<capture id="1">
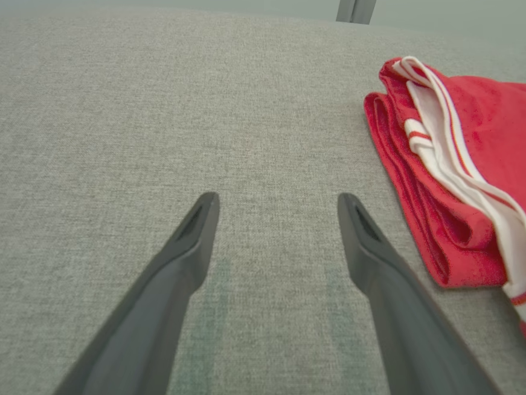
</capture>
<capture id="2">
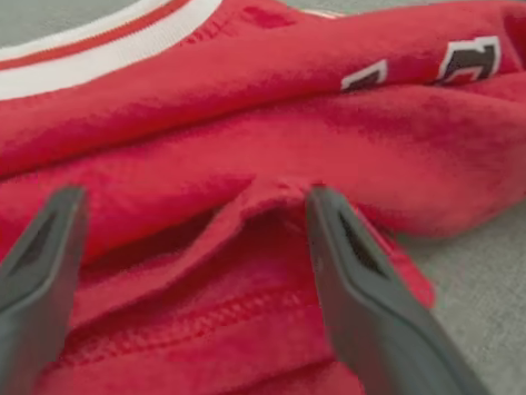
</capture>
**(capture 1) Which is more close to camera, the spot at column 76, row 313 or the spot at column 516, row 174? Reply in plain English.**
The spot at column 76, row 313 is closer.

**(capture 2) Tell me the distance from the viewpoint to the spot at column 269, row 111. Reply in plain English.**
It's 0.134 m away.

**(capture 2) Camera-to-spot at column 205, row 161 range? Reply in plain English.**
I'd say 0.122 m.

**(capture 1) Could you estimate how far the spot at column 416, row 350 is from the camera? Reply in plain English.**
That's 0.059 m.

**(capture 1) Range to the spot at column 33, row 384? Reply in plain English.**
The depth is 0.101 m.

